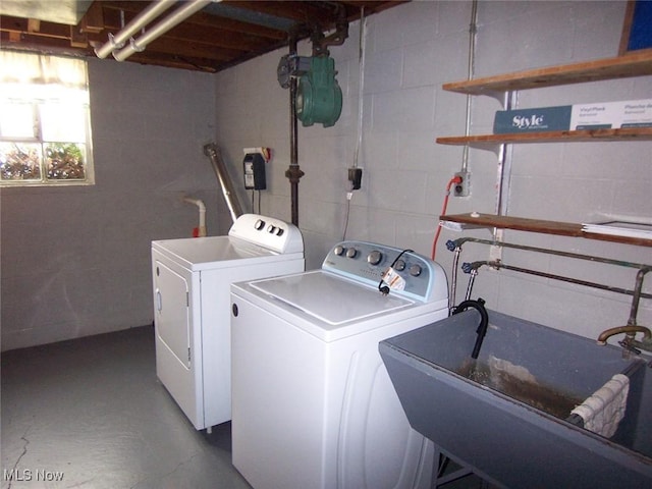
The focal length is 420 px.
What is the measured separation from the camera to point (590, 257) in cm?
141

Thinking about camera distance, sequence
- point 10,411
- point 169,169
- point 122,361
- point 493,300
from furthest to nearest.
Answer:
point 169,169
point 122,361
point 10,411
point 493,300

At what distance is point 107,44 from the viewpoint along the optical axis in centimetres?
226

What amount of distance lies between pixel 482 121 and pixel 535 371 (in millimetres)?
1021

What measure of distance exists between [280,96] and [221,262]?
1434mm

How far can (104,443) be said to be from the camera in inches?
85.2

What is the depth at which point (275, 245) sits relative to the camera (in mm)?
2389

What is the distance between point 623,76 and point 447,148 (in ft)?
2.29

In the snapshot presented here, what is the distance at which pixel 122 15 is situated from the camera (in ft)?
7.89

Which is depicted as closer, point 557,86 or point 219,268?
point 557,86

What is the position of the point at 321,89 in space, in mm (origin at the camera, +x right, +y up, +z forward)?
(-26, 872, 2342)

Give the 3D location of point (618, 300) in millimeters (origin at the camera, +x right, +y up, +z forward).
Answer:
(1011, -192, 1441)

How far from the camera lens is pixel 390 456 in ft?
5.38

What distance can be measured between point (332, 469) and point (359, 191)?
4.78ft

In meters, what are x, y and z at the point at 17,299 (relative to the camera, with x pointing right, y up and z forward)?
(-2.32, -0.41, 3.14)

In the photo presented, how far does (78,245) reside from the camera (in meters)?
3.33

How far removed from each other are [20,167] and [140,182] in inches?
32.2

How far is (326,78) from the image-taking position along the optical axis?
236 cm

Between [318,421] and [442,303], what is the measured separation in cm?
66

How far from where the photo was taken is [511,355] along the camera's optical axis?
160 centimetres

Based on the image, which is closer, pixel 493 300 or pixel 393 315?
pixel 393 315

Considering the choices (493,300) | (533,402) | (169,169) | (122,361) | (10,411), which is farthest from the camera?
(169,169)

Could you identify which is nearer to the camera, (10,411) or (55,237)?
(10,411)
